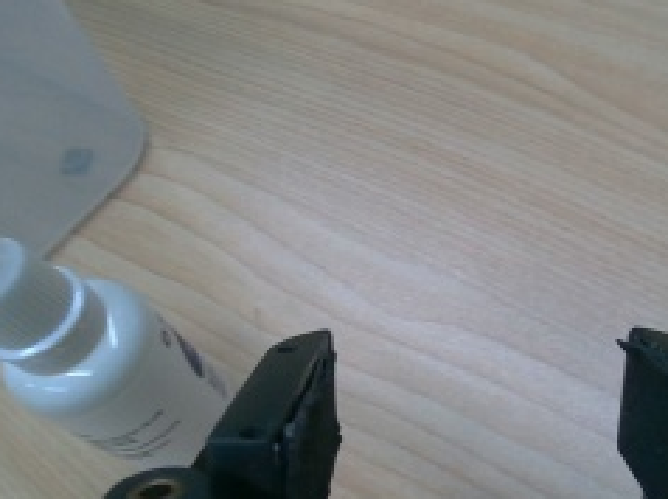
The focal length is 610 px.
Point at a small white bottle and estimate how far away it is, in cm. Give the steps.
Pixel: (105, 371)
Endpoints: (22, 402), (88, 281)
Span in pixels = √((88 − 22)² + (402 − 281)²) = 138 px
True span ≈ 2.6 cm
Depth = focal length × true span ÷ span in pixels = 610 × 2.6 ÷ 138 = 11.5 cm
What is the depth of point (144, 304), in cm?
12.7
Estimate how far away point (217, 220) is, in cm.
19.9
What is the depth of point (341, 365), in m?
0.167
